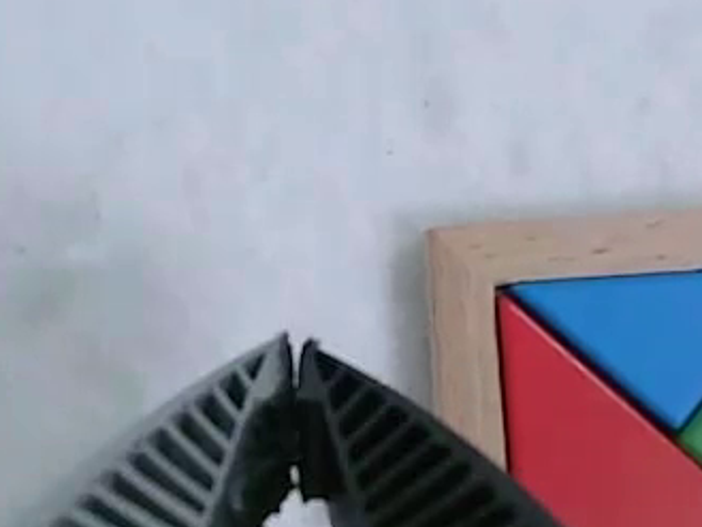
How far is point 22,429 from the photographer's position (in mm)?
156

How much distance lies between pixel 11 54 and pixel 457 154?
7.7 centimetres

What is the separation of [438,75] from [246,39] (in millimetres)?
33

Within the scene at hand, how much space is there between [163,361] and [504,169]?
64mm

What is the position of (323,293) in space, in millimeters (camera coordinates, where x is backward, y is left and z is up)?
(-158, 5, -5)

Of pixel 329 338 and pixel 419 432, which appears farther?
pixel 329 338

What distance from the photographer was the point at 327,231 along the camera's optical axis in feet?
0.522

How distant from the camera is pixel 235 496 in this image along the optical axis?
98mm

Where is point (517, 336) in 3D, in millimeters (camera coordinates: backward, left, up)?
(-150, -26, -11)

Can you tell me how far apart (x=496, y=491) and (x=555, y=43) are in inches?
3.65

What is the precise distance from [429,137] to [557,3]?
3.2cm

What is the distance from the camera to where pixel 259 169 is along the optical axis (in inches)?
6.29

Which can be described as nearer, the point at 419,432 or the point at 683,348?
the point at 419,432

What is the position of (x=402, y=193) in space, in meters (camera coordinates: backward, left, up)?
(-0.160, -0.009, 0.012)

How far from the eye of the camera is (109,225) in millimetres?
159

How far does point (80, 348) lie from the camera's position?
0.514 ft

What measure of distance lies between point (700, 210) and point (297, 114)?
0.069 metres

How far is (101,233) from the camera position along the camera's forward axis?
0.158 meters

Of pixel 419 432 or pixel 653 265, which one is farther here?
pixel 653 265

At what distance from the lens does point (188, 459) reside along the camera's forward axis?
101mm

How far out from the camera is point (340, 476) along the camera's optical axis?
0.102 meters
